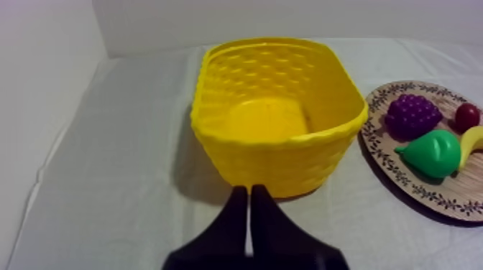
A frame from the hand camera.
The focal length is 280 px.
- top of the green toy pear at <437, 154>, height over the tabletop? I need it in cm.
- 6.3 centimetres
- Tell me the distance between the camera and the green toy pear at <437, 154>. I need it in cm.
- 29.6 centimetres
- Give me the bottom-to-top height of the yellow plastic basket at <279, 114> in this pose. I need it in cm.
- 11.3 centimetres
